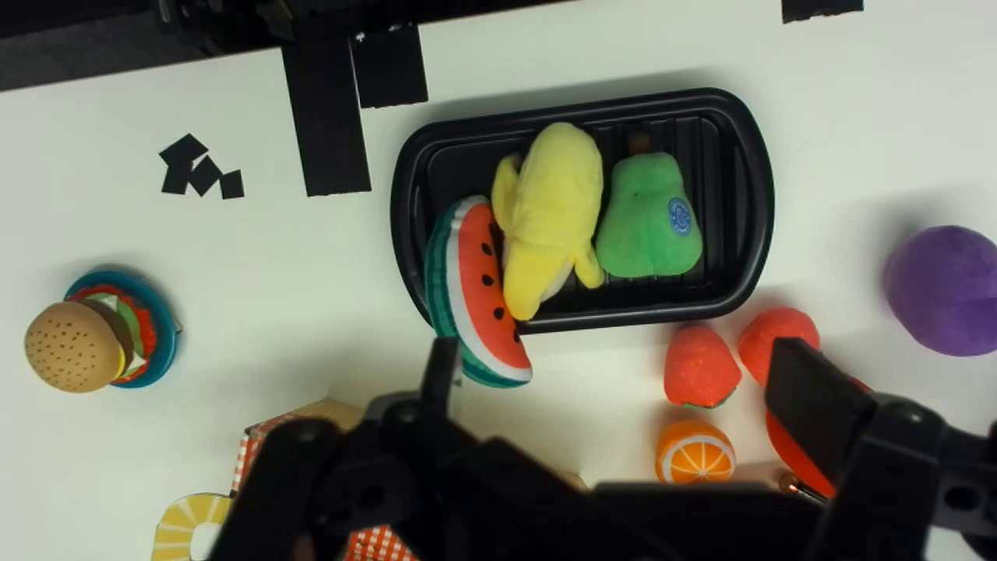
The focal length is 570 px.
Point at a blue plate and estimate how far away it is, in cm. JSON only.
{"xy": [167, 334], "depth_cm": 45.8}
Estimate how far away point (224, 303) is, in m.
0.459
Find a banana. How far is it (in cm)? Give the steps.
Position in the image: (558, 203)
Edge pixels: (542, 130), (557, 290)
Size in pixels = sqrt((557 - 542)**2 + (290 - 130)**2) = 161 px
Actual size ~ 10.5 cm
Distance from the camera = focal length * actual size / size in pixels = 570 * 10.5 / 161 = 37.2 cm
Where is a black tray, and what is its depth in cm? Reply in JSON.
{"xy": [720, 183], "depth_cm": 39.6}
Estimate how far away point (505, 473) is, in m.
0.090
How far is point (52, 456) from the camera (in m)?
0.506
